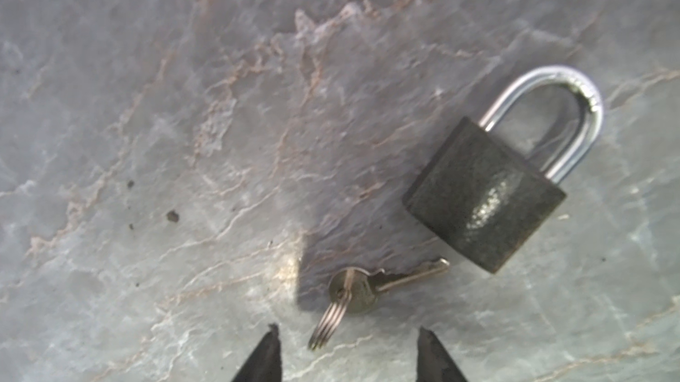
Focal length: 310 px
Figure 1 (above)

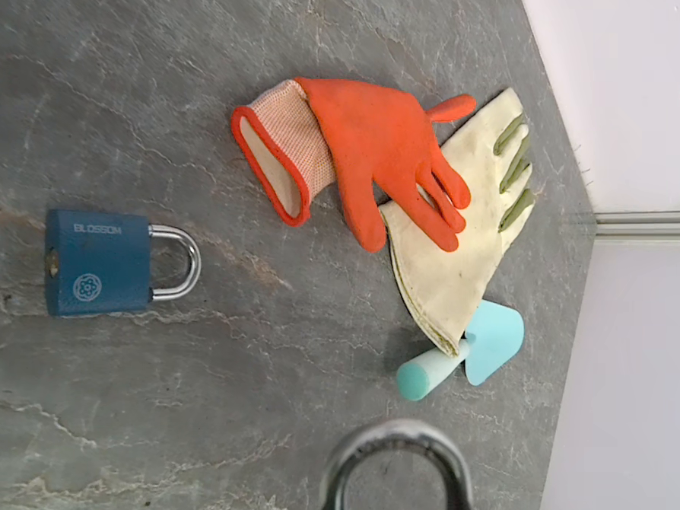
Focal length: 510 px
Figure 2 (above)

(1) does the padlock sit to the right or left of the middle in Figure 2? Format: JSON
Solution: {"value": "left"}
